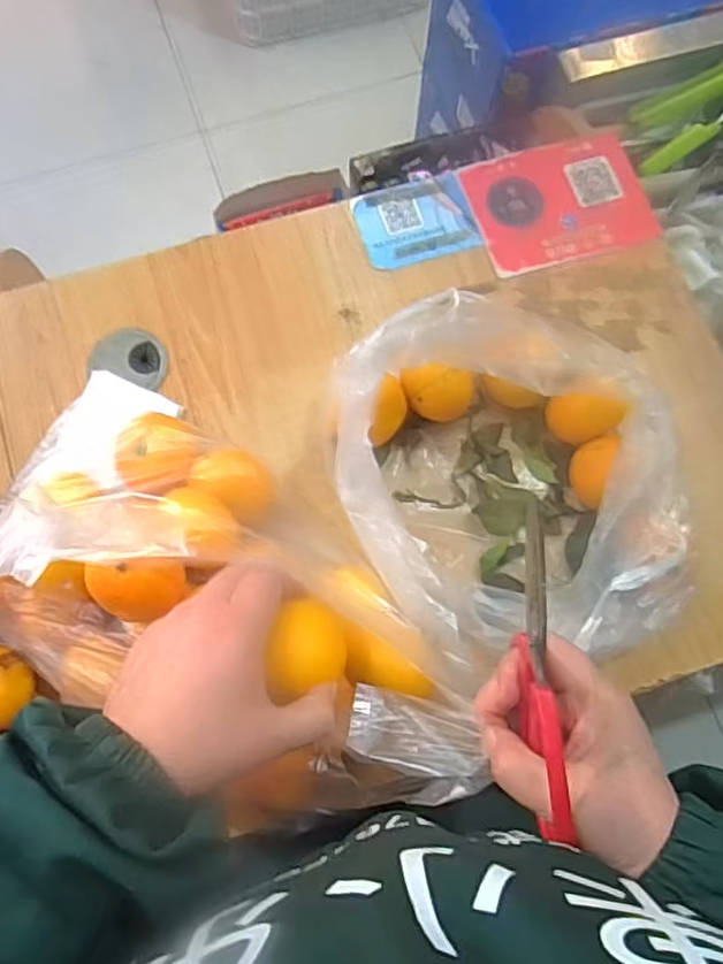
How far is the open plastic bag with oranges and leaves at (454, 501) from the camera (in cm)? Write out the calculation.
Opposite edges: (461, 289), (461, 658)
Physical size ≈ 26.3 cm
Apparent size = 658 - 289 = 369 px
Focal length ≈ 680 px
Depth = focal length × physical size / apparent size = 680 × 26.3 / 369 = 48.5 cm
